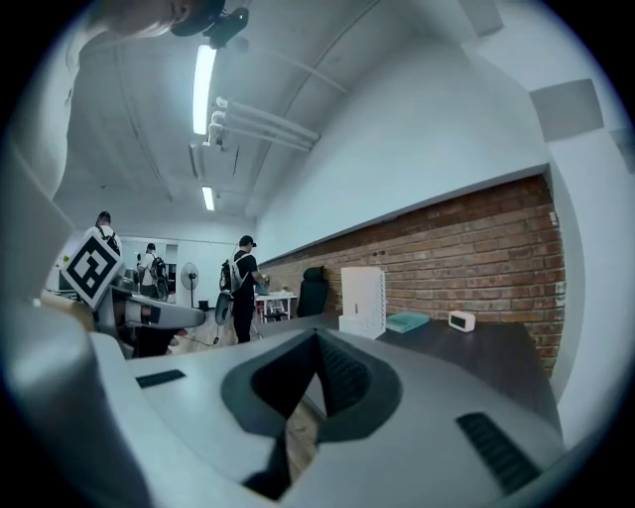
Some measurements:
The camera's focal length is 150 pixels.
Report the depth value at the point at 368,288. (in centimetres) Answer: It's roughly 61.1 centimetres from the lens.
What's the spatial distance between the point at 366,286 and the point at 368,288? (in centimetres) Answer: About 1.8 centimetres apart.
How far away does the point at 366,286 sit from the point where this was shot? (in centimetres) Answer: About 60.3 centimetres from the camera.
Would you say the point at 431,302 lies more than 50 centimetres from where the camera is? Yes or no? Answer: yes
